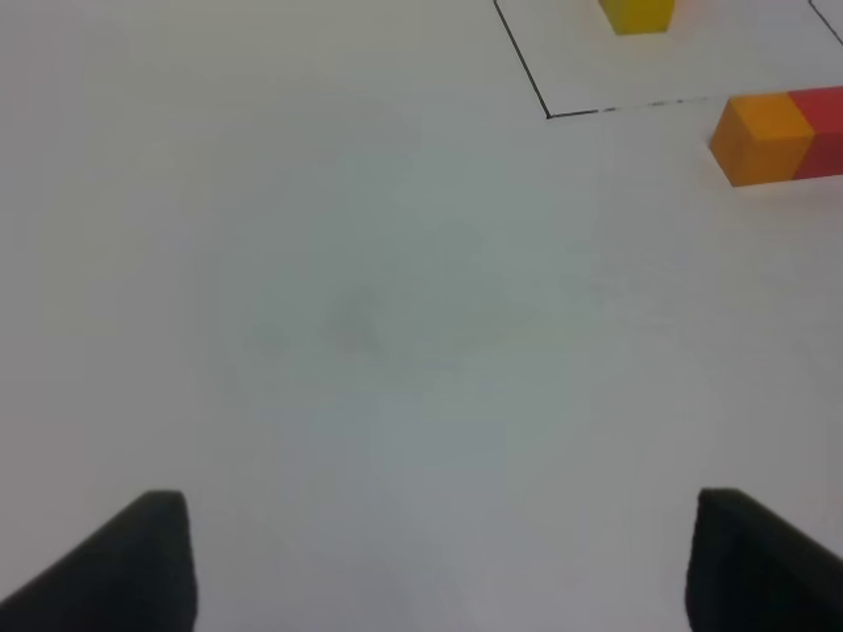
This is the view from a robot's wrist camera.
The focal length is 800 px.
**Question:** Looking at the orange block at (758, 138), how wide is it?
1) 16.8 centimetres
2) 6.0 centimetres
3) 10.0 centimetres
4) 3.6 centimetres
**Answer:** 2)

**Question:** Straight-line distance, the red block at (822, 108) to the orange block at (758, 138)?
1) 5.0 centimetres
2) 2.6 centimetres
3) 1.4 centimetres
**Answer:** 1)

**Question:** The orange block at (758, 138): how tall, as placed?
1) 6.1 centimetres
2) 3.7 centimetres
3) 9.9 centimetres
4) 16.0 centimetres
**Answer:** 2)

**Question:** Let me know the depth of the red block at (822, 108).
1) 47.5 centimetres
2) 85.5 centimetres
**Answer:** 1)

